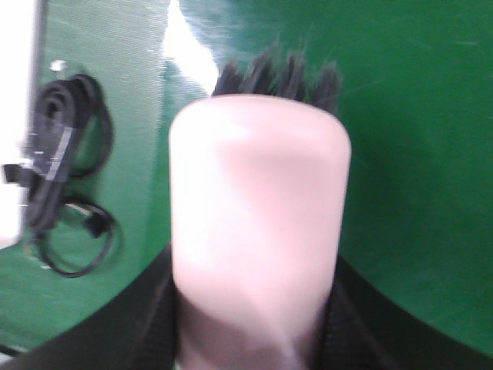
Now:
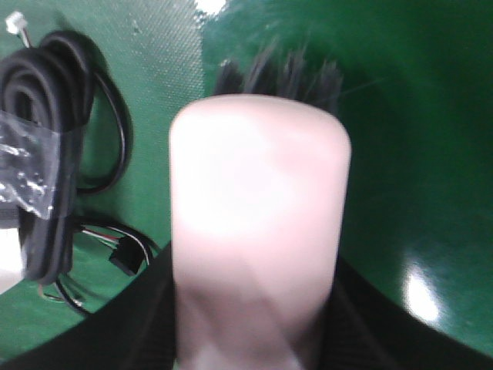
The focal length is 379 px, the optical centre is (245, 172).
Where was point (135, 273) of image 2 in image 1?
[97, 236]
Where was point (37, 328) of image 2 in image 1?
[13, 292]
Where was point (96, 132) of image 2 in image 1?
[91, 138]
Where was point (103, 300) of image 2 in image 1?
[73, 267]
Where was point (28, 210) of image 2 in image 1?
[39, 174]
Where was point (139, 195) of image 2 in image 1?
[110, 183]
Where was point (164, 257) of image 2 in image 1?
on the gripper
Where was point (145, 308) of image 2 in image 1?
on the gripper
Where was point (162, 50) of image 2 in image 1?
[139, 92]
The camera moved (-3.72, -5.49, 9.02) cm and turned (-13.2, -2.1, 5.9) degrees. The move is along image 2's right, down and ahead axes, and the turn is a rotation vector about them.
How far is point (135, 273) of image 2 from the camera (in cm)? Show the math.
Match in image 1: (97, 236)
Lens distortion: small
Corrected for the turn = (97, 236) rotated by (13.2, 2.1, -5.9) degrees = (118, 162)
Shift in y = 162 - 273 = -111 px
Pixels from centre = 162 - 172 = -10 px
Depth = (focal length * move down - pixels from centre * move ahead) / shift = (379 * (-5.49) - (-10) * 9.02) / (-111) = (-2080.71 - (-90.2)) / (-111) = -1990.51 / (-111) = 17.9 cm
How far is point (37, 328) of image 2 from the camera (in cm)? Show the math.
Match in image 1: (13, 292)
Lens distortion: small
Corrected for the turn = (13, 292) rotated by (13.2, 2.1, -5.9) degrees = (51, 220)
Shift in y = 220 - 328 = -108 px
Pixels from centre = 220 - 172 = 48 px
Depth = (focal length * move down - pixels from centre * move ahead) / shift = (379 * (-5.49) - 48 * 9.02) / (-108) = (-2080.71 - 432.96) / (-108) = -2513.67 / (-108) = 23.3 cm
